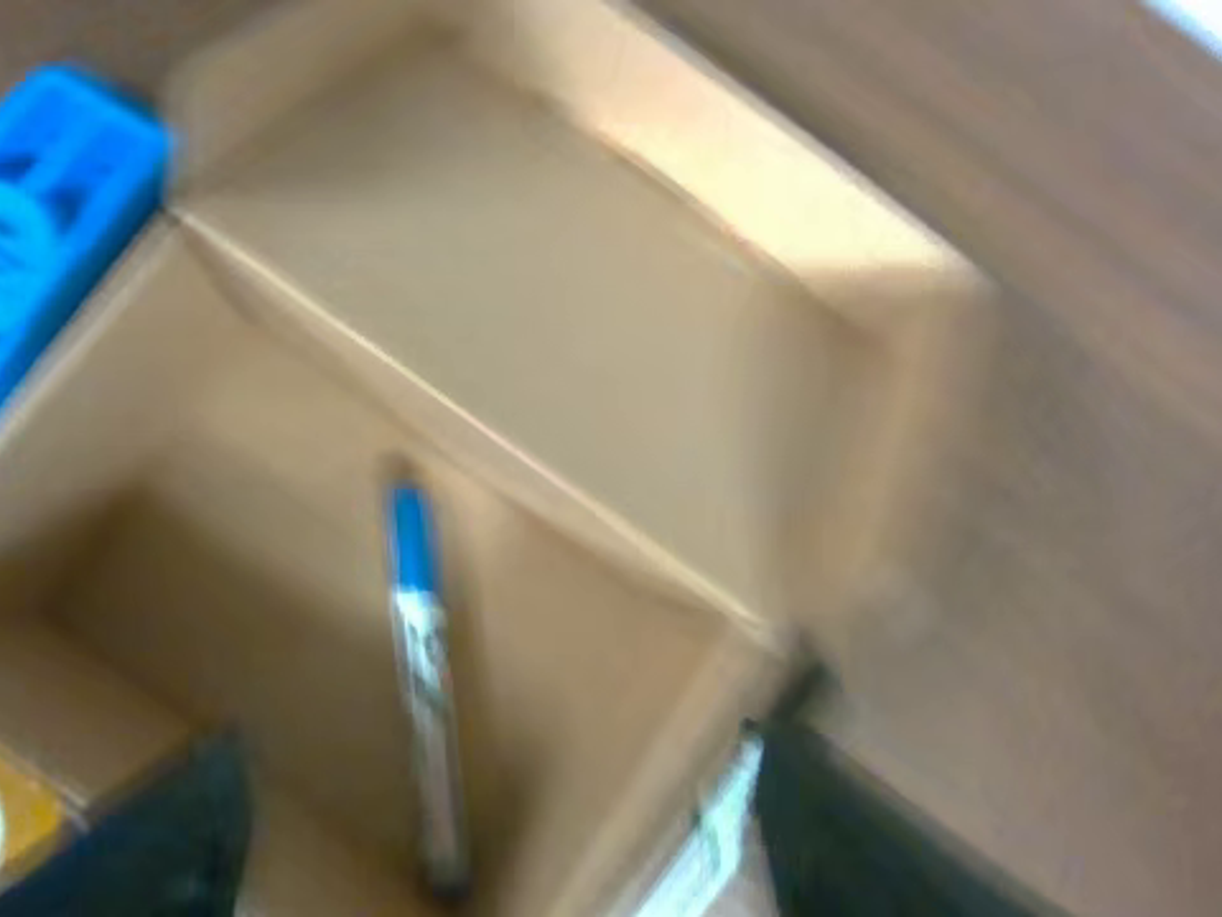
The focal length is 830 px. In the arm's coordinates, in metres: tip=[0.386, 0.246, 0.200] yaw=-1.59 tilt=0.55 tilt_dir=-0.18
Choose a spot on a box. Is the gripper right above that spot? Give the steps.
Box: pixel (510, 268)
Spot straight below the gripper: (452, 613)
Offset right in the picture ≈ 0.013 m
Offset up in the picture ≈ 0.105 m
Picture right, in the arm's axes = (cos(yaw), sin(yaw)) = (cos(-1.59), sin(-1.59)) = (-0.019, -1.000)
Picture up, in the arm's axes = (-sin(yaw), cos(yaw)) = (1.000, -0.019)
Move = offset right × picture right + offset up × picture up = 0.013 × (-0.019, -1.000) + 0.105 × (1.000, -0.019) = (0.105, -0.015) m
New position = tip + move = (0.386, 0.246) + (0.105, -0.015) = (0.491, 0.231) m
Distance to move = √(0.105² + (-0.015)²) = 0.106 m
Lined up (within 0.02 m)? 0.106 ≥ 0.02, so no
